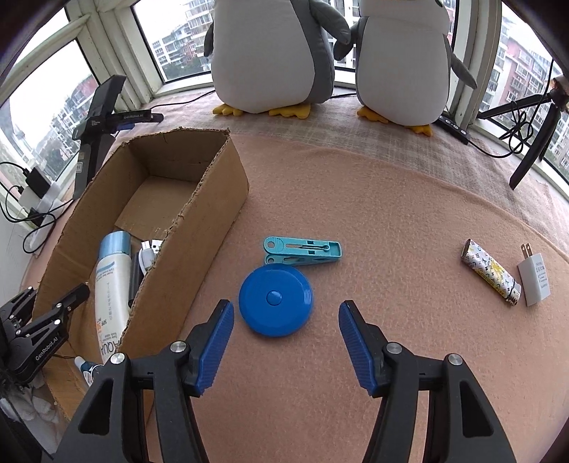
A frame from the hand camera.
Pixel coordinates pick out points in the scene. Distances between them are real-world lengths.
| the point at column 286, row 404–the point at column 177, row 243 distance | 12.4 centimeters |
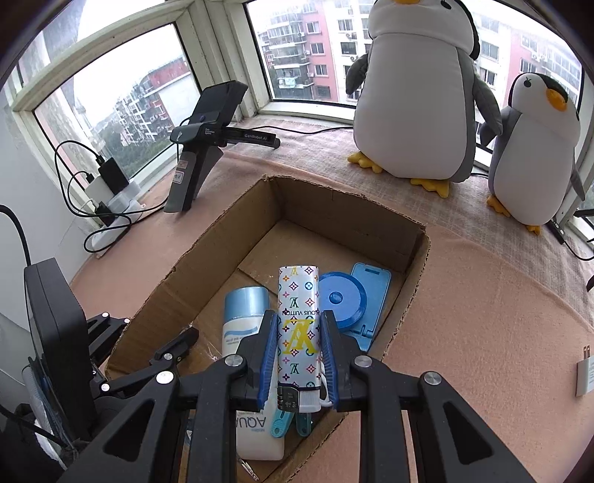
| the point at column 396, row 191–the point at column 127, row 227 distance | 44.6 centimeters |
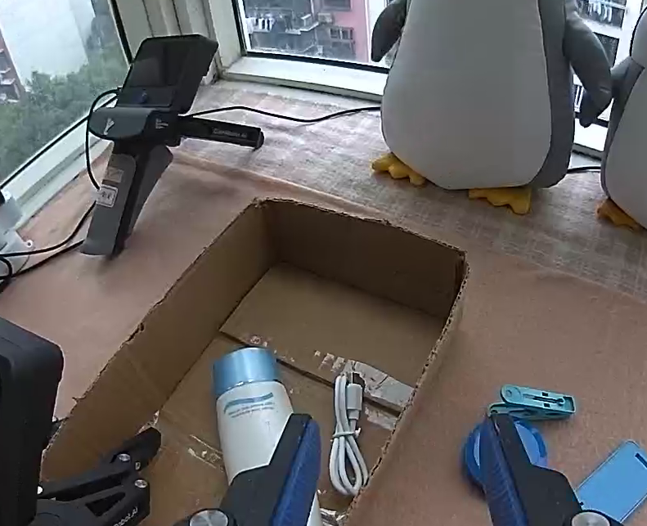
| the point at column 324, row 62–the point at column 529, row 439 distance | 52.6 centimeters |
